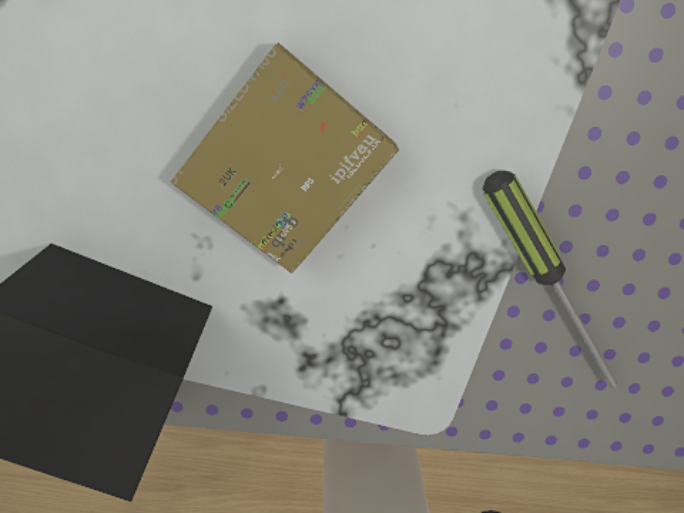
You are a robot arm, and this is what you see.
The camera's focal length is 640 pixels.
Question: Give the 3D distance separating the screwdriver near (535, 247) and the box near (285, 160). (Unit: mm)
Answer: 134 millimetres

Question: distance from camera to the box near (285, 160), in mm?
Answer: 306 millimetres

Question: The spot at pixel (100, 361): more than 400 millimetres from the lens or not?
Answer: no

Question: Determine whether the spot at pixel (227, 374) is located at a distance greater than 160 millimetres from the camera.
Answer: yes

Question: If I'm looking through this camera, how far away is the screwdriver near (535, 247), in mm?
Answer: 328 millimetres

